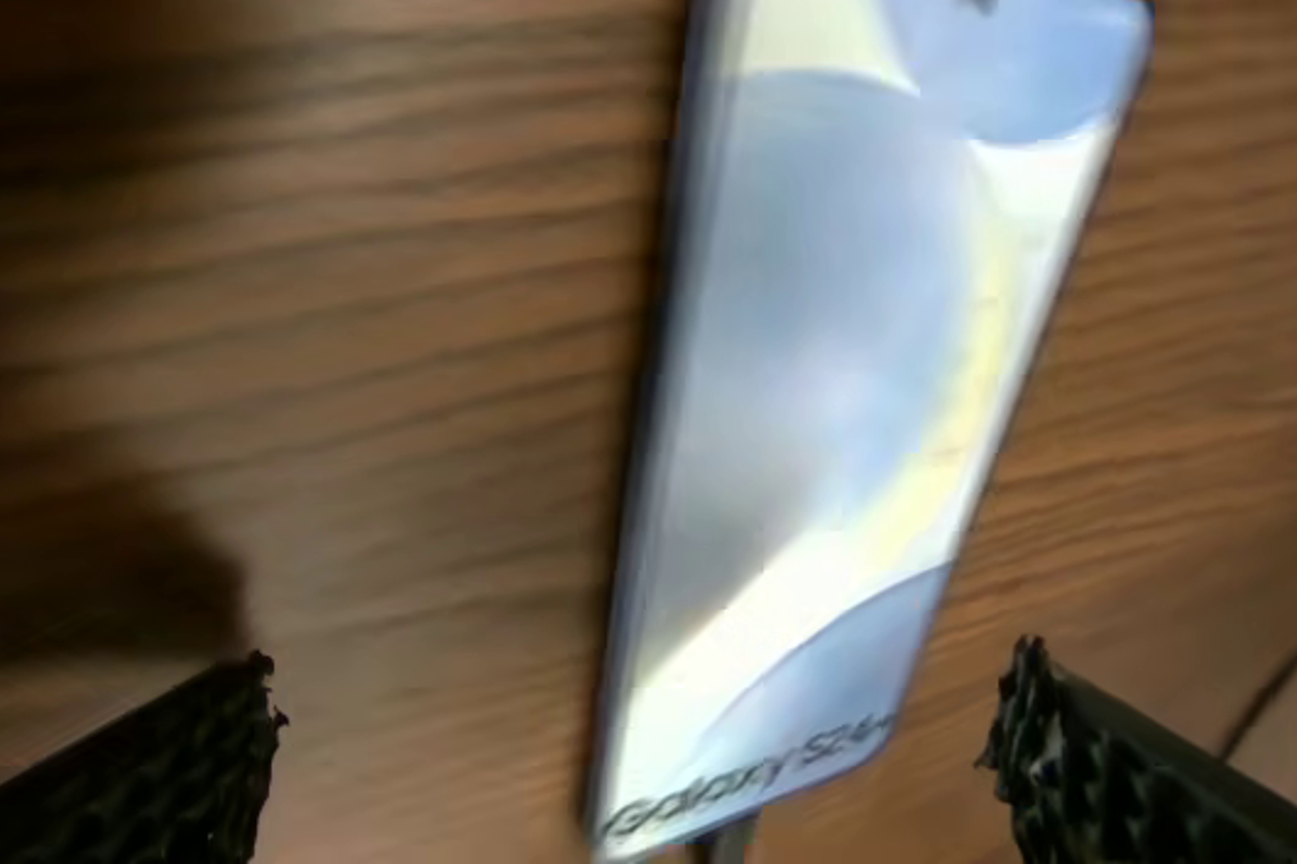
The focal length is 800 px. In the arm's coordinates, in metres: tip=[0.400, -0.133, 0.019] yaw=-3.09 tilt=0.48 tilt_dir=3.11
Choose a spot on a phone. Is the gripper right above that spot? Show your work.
Phone: pixel (904, 108)
Where the gripper would land: (512, 568)
Error right in the picture ≈ 0.054 m
Error up in the picture ≈ 0.062 m
Picture right, in the arm's axes = (cos(yaw), sin(yaw)) = (cos(-3.09), sin(-3.09)) = (-0.999, -0.052)
Picture up, in the arm's axes = (-sin(yaw), cos(yaw)) = (0.052, -0.999)
Move = error right × picture right + error up × picture up = 0.054 × (-0.999, -0.052) + 0.062 × (0.052, -0.999) = (-0.051, -0.065) m
Target = tip + move = (0.400, -0.133) + (-0.051, -0.065) = (0.349, -0.198) m
Length of the move = √((-0.051)² + (-0.065)²) = 0.083 m
Lined up (within 0.02 m)? 0.083 ≥ 0.02, so no
